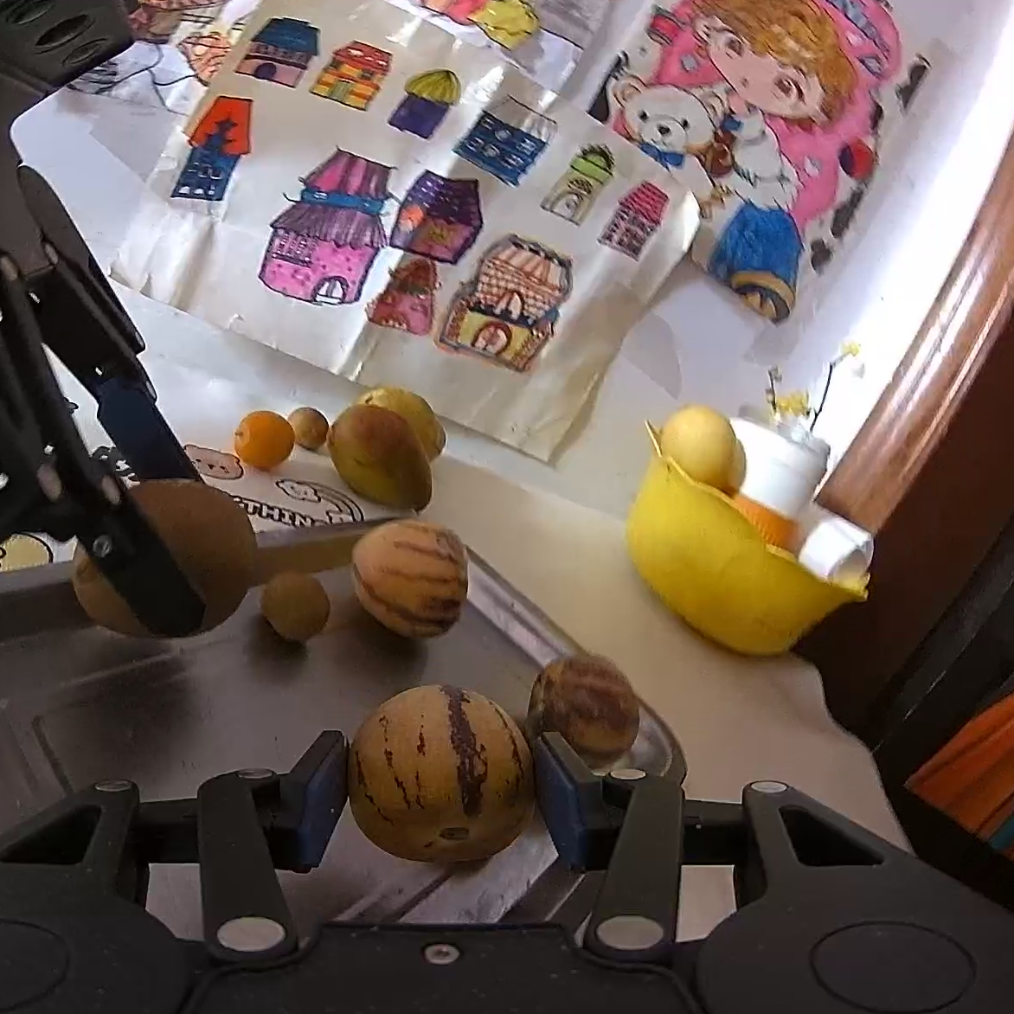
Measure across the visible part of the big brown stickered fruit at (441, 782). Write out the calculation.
Real span: about 4.0 cm
Edge pixels: (441, 686), (441, 862)
Span in pixels = 862 - 686 = 176 px
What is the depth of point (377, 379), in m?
0.453
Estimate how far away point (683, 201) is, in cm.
39.7
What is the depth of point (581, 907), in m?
0.192
